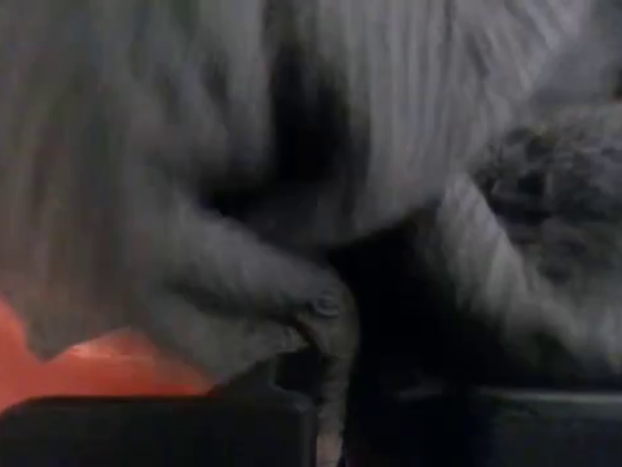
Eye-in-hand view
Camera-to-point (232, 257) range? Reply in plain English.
Estimated at 4.0 in.
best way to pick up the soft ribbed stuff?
pinch a raised fold, lift slowly
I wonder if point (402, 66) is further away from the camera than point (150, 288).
no
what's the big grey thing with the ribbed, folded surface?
draped fabric, maybe a towel
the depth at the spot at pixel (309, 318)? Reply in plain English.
Approximately 3.8 in.
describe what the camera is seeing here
A blurry, dim close-up of bunched grey ribbed fabric, with a bright orange-red patch at lower left and dark gripper-like parts along the bottom edge.
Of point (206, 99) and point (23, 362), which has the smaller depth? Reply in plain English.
The closer one is point (206, 99).
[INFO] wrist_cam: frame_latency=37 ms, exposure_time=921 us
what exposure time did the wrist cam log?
The logged exposure time was 921 us.
